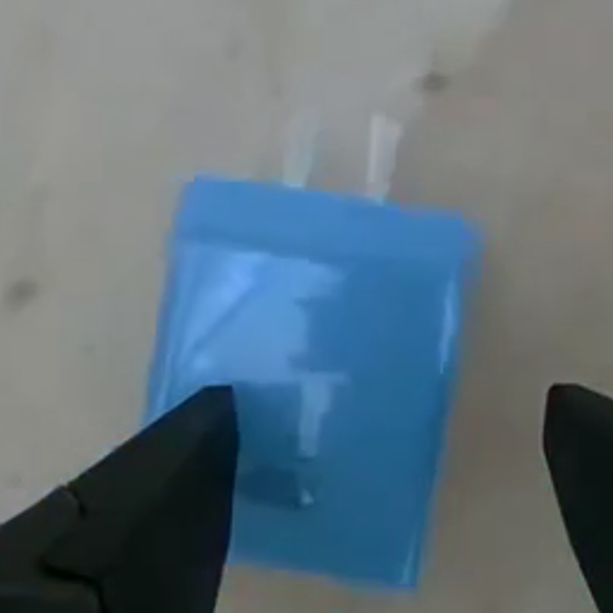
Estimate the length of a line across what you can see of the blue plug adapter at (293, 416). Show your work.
Real size ≈ 5.7 cm
Edge pixels: (267, 564), (333, 194)
Apparent size = sqrt((333 - 267)^2 + (564 - 194)^2) = 376 px
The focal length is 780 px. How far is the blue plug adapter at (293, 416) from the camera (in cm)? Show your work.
Distance from the camera = focal length * real size / apparent size = 780 * 5.7 / 376 = 11.8 cm
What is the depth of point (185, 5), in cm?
15.4
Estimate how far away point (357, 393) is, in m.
0.118
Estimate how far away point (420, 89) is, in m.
0.149
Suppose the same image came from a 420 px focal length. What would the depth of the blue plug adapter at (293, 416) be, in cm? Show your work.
Distance from the camera = focal length * real size / apparent size = 420 * 5.7 / 376 = 6.4 cm
